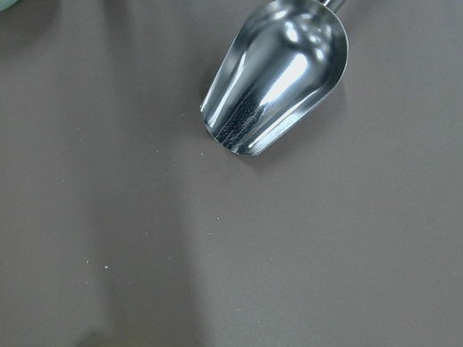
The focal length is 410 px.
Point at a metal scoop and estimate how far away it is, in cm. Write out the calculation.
Position in the image: (283, 63)
Edge pixels: (257, 10), (344, 68)
Size in the image = sqrt((344 - 257)^2 + (68 - 10)^2) = 105 px
Real size ≈ 9.1 cm
Distance = focal length * real size / size in the image = 410 * 9.1 / 105 = 35.5 cm
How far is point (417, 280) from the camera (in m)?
0.369
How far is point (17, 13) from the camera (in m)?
0.422
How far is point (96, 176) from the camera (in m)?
0.404
